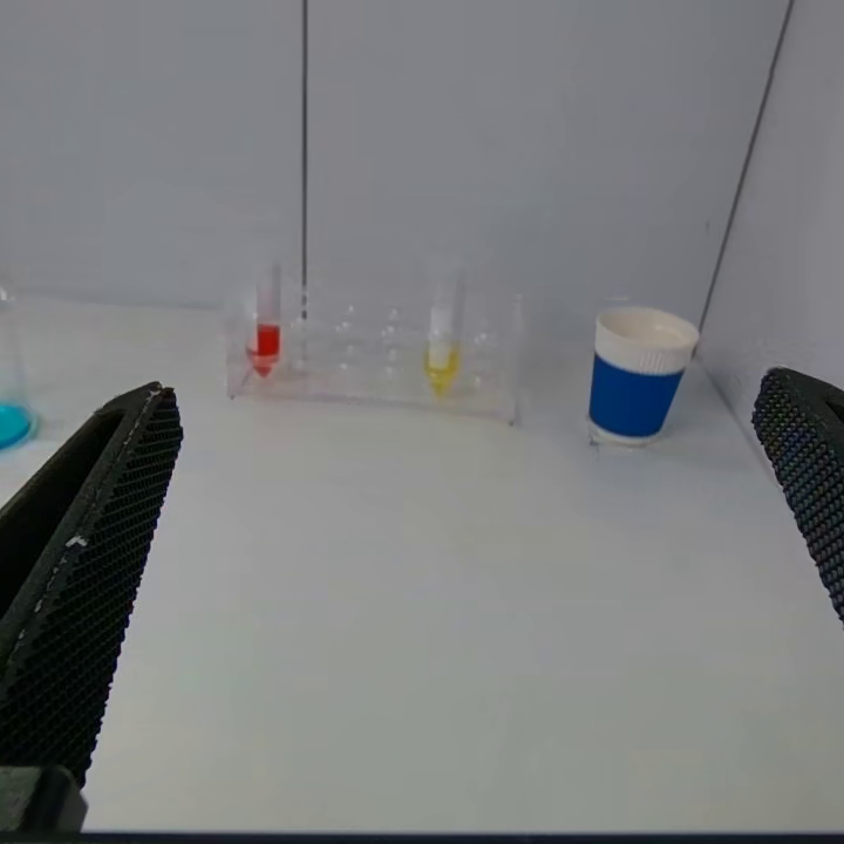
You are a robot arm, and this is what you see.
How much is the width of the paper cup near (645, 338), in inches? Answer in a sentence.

Side to side, the width of the paper cup near (645, 338) is about 2.5 in.

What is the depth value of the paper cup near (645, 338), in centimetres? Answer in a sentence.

Along the camera's viewing axis, the paper cup near (645, 338) is 60.7 cm out.

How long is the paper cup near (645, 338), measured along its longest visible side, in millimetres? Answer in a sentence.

The maximum extent of the paper cup near (645, 338) is roughly 109 mm.

